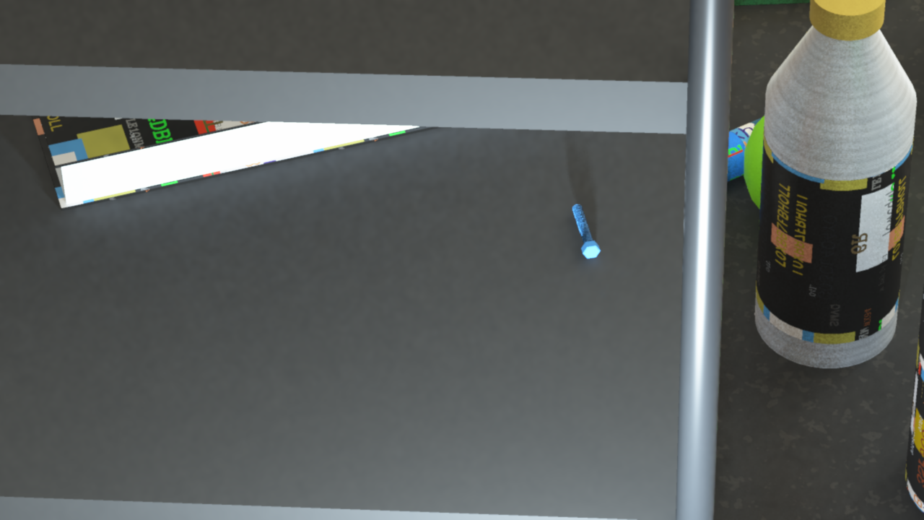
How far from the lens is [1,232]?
0.995m

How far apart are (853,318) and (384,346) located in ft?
1.568

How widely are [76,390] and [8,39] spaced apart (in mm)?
163

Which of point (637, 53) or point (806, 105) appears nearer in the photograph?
point (637, 53)

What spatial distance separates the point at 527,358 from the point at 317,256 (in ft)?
0.253

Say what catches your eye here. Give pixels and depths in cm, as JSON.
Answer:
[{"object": "bolt", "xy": [585, 232], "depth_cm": 98.3}]

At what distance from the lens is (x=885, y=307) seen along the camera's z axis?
4.595 feet

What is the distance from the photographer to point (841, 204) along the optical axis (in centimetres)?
134.6

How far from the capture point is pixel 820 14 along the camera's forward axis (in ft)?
4.281

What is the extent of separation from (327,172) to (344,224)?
25 millimetres

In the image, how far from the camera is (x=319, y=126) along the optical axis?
1.012 m

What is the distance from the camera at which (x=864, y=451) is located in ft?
4.515

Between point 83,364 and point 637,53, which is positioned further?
point 83,364

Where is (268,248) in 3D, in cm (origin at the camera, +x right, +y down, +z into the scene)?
(-5.9, -0.4, 98.7)

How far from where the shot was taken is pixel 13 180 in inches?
39.86

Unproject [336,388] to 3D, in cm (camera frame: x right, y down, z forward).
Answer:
(-3.7, 3.7, 94.3)

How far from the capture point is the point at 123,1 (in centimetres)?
82.1

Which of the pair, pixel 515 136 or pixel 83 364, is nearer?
pixel 83 364
